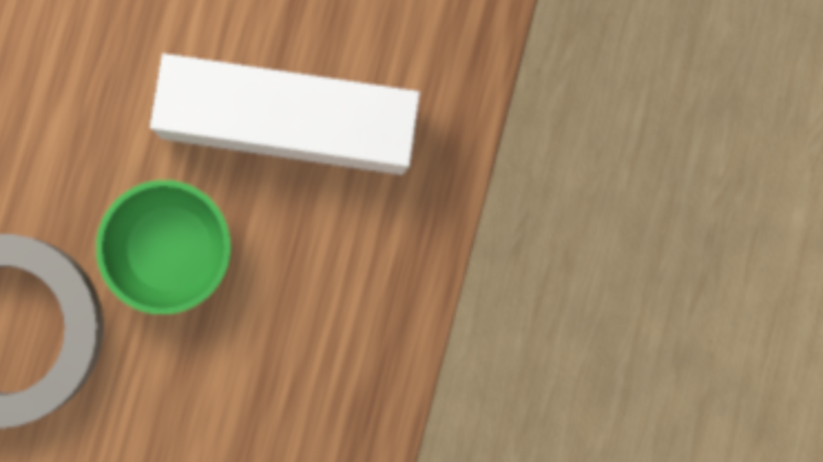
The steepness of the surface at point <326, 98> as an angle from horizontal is 0 degrees.
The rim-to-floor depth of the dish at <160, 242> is 1.0 in.
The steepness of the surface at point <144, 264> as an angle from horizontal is 2 degrees.
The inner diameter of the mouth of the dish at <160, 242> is 2.8 in.
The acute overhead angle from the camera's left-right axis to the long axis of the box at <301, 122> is 8 degrees.
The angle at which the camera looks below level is 84 degrees.
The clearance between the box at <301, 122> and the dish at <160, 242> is 1.1 in.
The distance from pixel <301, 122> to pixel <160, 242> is 4.6 in.
